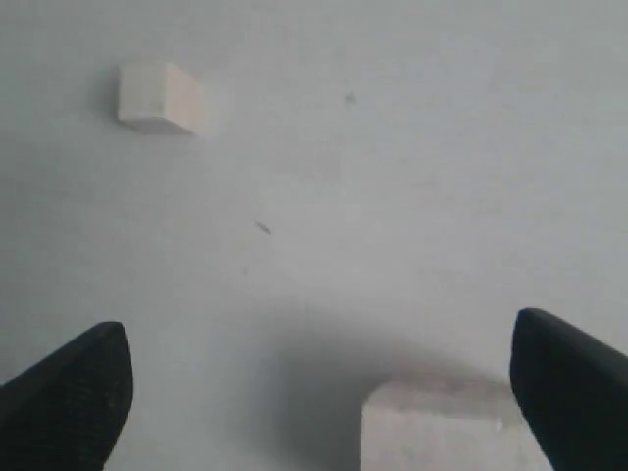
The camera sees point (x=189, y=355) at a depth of 36 centimetres.
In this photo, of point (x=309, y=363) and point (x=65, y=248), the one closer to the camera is point (x=309, y=363).
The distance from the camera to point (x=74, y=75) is 43 centimetres.
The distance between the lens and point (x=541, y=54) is 30 centimetres.
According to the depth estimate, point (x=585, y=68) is 29 centimetres from the camera.
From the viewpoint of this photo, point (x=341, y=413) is 32 centimetres away.
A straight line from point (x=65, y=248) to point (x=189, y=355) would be 15 centimetres long.
